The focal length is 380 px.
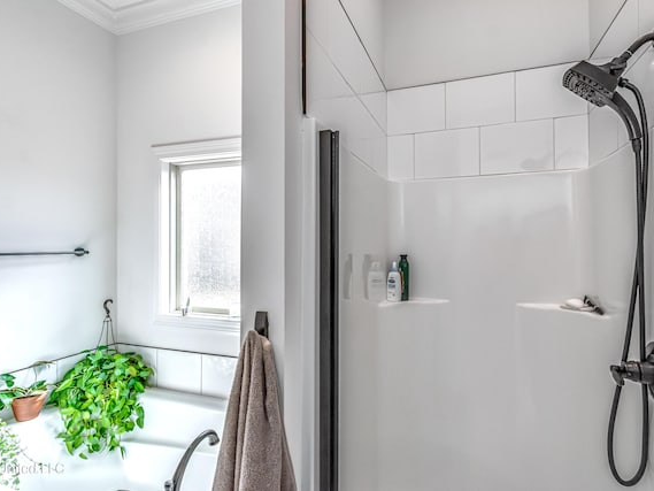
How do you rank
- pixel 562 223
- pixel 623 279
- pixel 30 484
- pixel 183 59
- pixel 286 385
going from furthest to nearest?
pixel 183 59 > pixel 30 484 > pixel 562 223 > pixel 623 279 > pixel 286 385

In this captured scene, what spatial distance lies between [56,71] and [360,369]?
6.68ft

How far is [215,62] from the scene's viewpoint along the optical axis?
1.97 metres

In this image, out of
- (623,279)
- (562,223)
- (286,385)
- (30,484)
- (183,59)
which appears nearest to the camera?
(286,385)

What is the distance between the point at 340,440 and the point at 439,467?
2.07 ft

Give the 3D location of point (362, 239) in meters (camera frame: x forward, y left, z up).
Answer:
(1.18, -0.11, 0.02)

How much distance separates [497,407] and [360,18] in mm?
1398

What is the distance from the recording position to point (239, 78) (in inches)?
75.4

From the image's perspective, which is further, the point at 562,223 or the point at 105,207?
the point at 105,207

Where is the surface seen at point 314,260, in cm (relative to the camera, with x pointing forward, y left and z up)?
(83, 3, -3)

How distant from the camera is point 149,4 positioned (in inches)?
78.9

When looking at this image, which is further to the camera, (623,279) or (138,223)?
(138,223)

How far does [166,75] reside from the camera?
6.84 ft

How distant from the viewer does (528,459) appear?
1.28m

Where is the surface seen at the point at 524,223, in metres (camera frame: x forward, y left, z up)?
(1.36, -0.70, 0.08)

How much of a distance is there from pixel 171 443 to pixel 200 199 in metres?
1.24

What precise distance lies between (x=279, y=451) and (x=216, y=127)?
1674 mm

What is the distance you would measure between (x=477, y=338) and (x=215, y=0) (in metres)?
2.00

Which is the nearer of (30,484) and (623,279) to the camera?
(623,279)

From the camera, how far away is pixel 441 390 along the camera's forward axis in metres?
1.41

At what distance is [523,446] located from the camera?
129 centimetres

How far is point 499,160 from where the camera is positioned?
4.60 ft

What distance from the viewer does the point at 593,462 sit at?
1.19 meters
